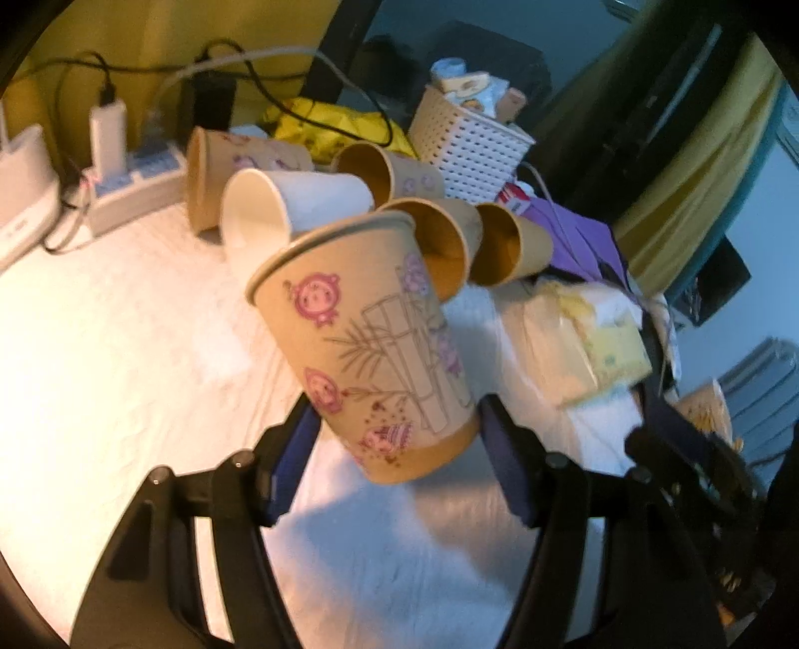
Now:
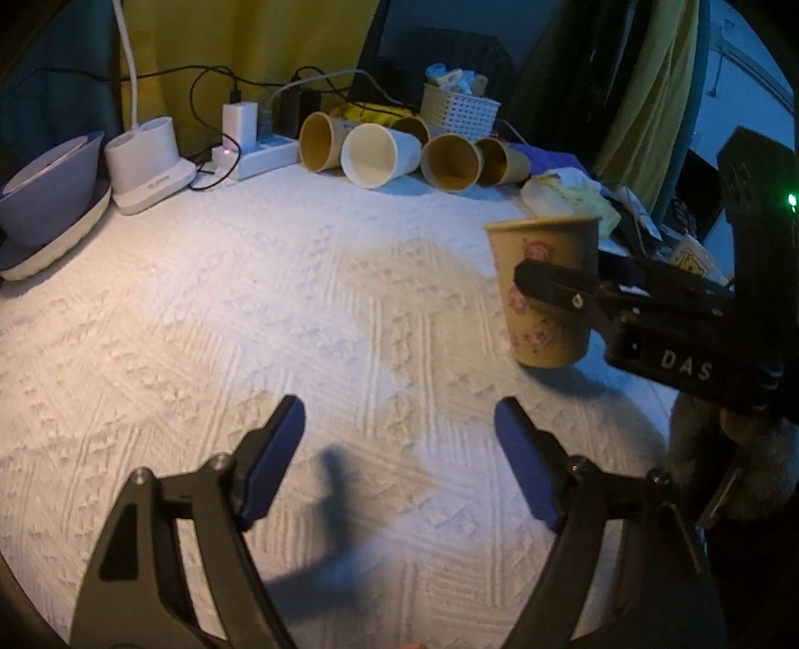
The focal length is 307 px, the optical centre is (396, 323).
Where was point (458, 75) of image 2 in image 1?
[481, 82]
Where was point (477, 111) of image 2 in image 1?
[495, 146]
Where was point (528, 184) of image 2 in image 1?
[540, 297]
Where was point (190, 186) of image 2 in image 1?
[43, 242]
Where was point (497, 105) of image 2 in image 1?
[529, 143]
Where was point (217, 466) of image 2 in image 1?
on the gripper
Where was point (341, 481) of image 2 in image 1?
out of view
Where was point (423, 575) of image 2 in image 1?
out of view
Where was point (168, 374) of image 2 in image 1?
out of view
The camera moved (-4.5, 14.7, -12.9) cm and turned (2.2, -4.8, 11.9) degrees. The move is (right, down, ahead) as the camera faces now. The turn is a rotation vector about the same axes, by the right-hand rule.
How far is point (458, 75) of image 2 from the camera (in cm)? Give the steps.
Same point in image 1: (481, 82)
Lens distortion: too large to triangulate
Depth ≈ 34.8 cm
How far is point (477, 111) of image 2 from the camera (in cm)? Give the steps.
Same point in image 1: (495, 146)
Lens distortion: too large to triangulate
Depth ≈ 37.8 cm
